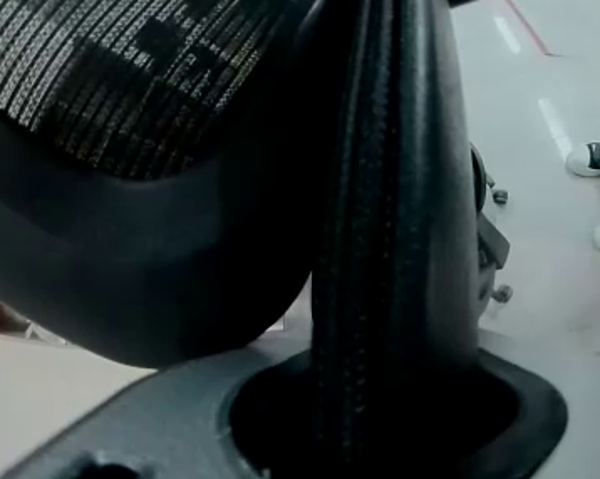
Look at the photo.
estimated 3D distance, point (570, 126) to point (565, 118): 4.6 cm
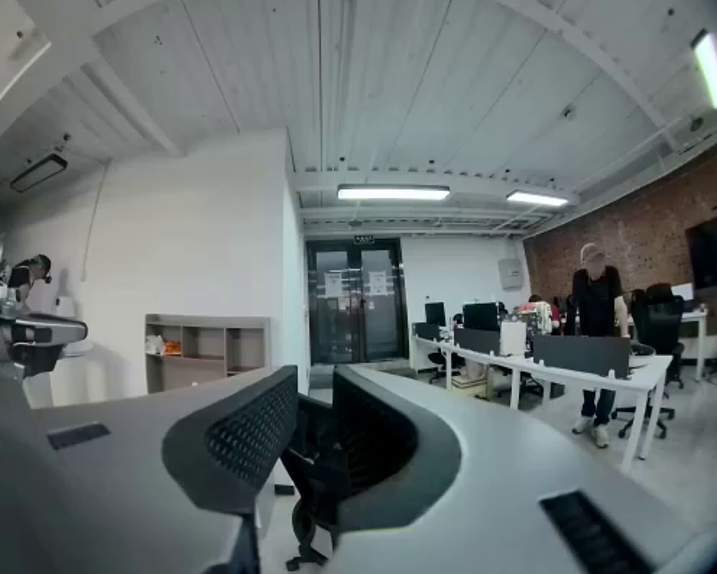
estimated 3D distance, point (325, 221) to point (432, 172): 197.1 cm
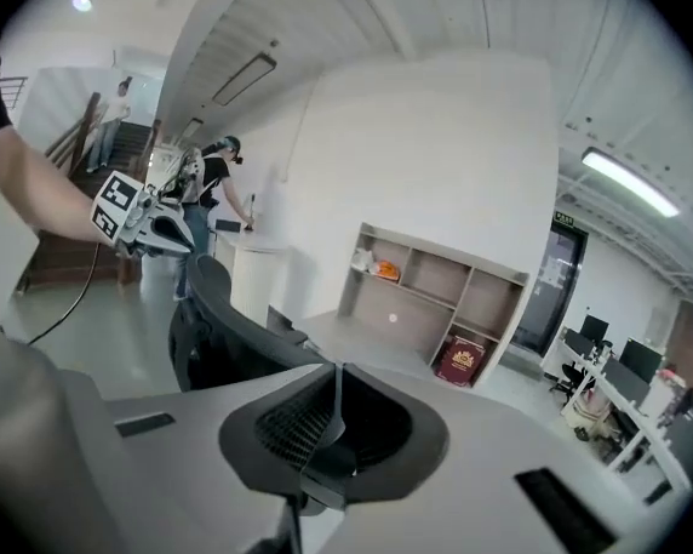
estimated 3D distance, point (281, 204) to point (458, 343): 172.6 cm
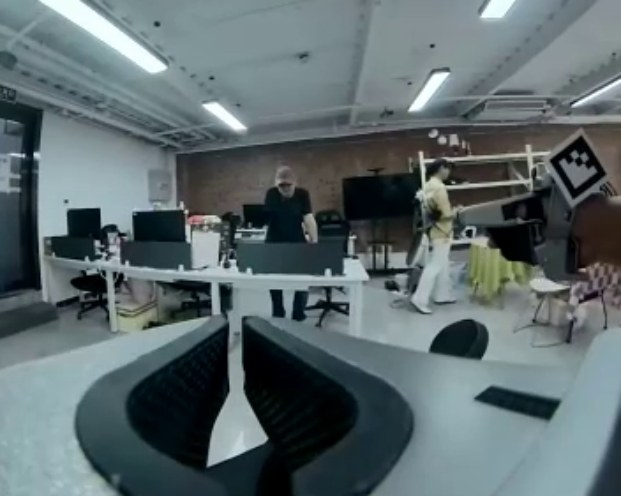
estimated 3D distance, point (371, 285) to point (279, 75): 333.2 cm
